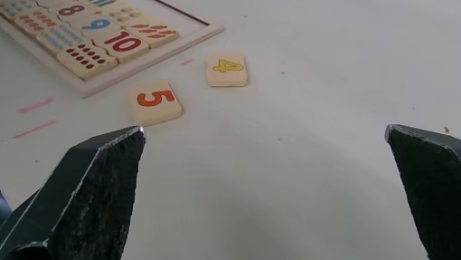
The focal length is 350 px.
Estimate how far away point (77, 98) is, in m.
0.216
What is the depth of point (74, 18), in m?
0.285
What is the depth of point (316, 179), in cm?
17.5
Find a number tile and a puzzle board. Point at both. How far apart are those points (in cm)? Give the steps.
Number tile: at (155, 102), depth: about 21.1 cm
Puzzle board: at (192, 28), depth: about 28.4 cm
Gap across the image: about 6.4 cm
Depth gap = 28.4 - 21.1 = 7.3 cm
Total distance = sqrt(gap across the image^2 + depth gap^2) = sqrt(6.4^2 + 7.3^2) = 9.7 cm
